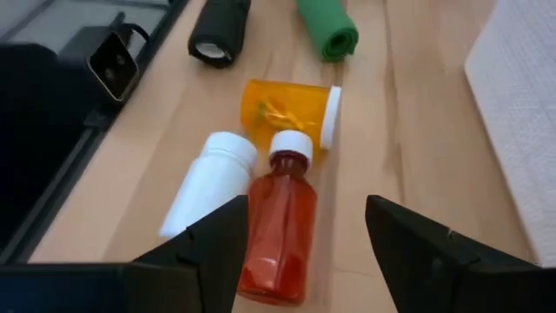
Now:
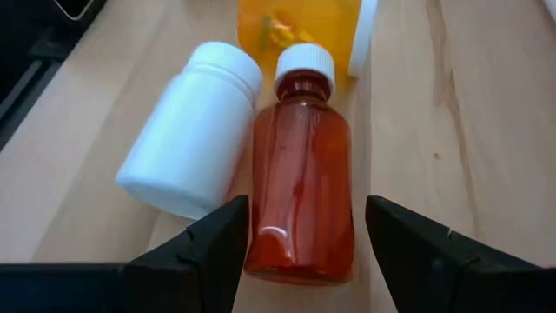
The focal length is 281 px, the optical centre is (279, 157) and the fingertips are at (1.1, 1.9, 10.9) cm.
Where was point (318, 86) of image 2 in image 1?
[298, 162]
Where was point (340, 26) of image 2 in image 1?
[314, 111]
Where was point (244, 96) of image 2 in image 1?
[244, 169]
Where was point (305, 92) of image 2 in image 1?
[288, 167]
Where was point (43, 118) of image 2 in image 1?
[94, 176]
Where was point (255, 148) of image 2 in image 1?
[251, 206]
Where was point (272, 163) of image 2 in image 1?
[259, 223]
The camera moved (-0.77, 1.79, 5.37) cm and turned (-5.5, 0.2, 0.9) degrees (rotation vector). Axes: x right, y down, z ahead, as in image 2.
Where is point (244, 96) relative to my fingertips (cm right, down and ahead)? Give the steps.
In image 1: (244, 169)
Lens distortion: small
Corrected for the turn = (244, 169) rotated by (5.5, -0.2, -0.9) degrees = (243, 143)
Shift in y = 143 - 96 = 47 px
Pixels from centre = 143 - 157 = -14 px
Depth = (focal length · move down - pixels from centre · move ahead) / shift = (281 · 1.79 - (-14) · 5.37) / 47 = (502.99 - (-75.18)) / 47 = 578.17 / 47 = 12.3 cm
Right of the camera = (x - centre x) · depth / focal length = (244 - 279) · 12.3 / 281 = -1.5 cm
Down from the camera = (y - centre y) · depth / focal length = (96 - 157) · 12.3 / 281 = -2.7 cm
Offset = (right, down, depth) - fingertips = (-1.5, -2.7, 12.3) - (1.1, 1.9, 10.9) = (-2.6, -4.6, 1.4) cm
Is that point where the fingertips would close? no
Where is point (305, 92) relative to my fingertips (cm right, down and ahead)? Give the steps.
In image 1: (288, 167)
Lens distortion: small
Corrected for the turn = (288, 167) rotated by (5.5, -0.2, -0.9) degrees = (287, 140)
Shift in y = 140 - 92 = 48 px
Pixels from centre = 140 - 157 = -17 px
Depth = (focal length · move down - pixels from centre · move ahead) / shift = (281 · 1.79 - (-17) · 5.37) / 48 = (502.99 - (-91.29)) / 48 = 594.28 / 48 = 12.4 cm
Right of the camera = (x - centre x) · depth / focal length = (305 - 279) · 12.4 / 281 = 1.1 cm
Down from the camera = (y - centre y) · depth / focal length = (92 - 157) · 12.4 / 281 = -2.9 cm
Offset = (right, down, depth) - fingertips = (1.1, -2.9, 12.4) - (1.1, 1.9, 10.9) = (0.0, -4.8, 1.5) cm
Is that point where the fingertips would close? no
